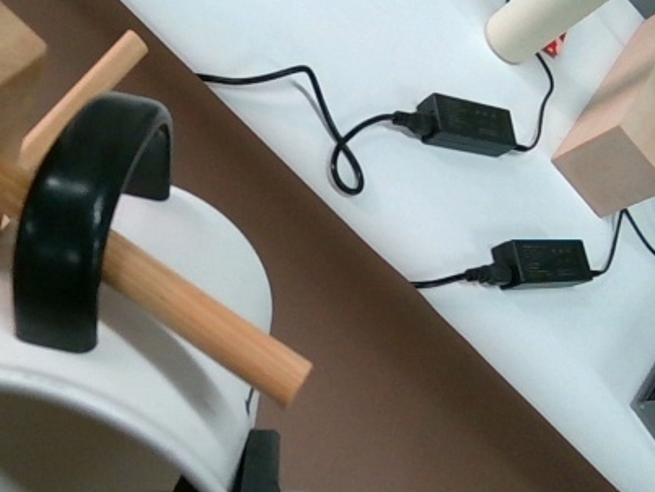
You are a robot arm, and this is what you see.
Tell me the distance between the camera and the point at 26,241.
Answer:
0.104 m
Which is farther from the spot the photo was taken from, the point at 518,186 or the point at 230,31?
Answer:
the point at 518,186
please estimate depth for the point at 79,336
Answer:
0.112 m
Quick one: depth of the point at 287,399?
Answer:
0.109 m
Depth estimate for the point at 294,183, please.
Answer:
0.544 m
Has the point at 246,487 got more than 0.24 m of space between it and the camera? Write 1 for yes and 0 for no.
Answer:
0
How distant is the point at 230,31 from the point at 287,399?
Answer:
0.522 m
